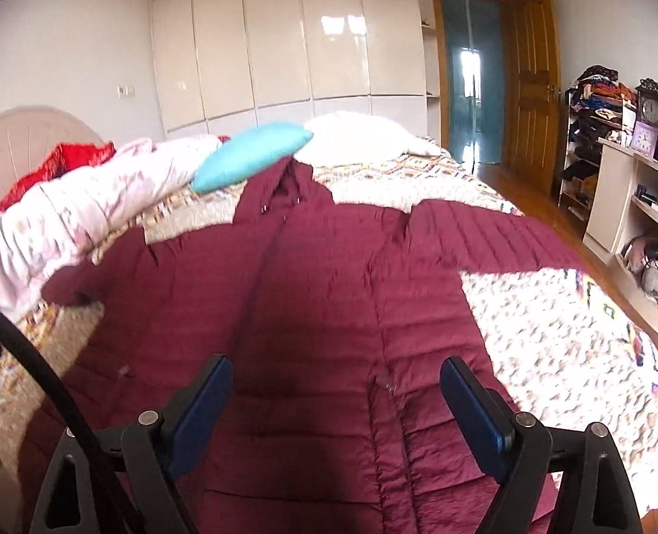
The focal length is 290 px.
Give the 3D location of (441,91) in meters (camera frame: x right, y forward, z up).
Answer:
(1.055, 2.253, 1.681)

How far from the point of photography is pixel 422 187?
26.33 inches

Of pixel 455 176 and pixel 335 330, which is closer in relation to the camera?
pixel 335 330

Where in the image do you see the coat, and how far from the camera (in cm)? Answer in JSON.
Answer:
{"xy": [322, 283], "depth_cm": 34.5}

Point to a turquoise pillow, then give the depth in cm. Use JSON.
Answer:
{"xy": [251, 155], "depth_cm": 87.3}

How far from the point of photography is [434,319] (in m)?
0.273

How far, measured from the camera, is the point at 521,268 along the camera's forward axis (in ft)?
1.088

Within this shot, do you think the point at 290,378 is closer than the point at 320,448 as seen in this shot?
No

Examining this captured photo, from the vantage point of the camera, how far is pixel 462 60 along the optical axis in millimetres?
2272

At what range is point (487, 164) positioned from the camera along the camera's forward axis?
2830 millimetres

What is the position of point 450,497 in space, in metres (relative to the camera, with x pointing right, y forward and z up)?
(0.077, 0.131, -0.148)

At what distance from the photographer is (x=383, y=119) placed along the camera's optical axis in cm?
91.4

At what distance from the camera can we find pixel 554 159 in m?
1.782

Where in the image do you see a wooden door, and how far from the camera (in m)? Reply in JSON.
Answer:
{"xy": [535, 94], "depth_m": 1.783}

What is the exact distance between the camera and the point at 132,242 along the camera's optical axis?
17.39 inches

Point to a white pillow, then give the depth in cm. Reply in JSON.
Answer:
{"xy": [360, 136], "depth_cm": 89.0}

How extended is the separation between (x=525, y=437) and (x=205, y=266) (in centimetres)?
44.5

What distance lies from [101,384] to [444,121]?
306.7 centimetres

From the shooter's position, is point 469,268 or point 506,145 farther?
point 506,145

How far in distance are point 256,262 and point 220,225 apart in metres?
0.173

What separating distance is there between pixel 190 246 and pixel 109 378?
0.289m
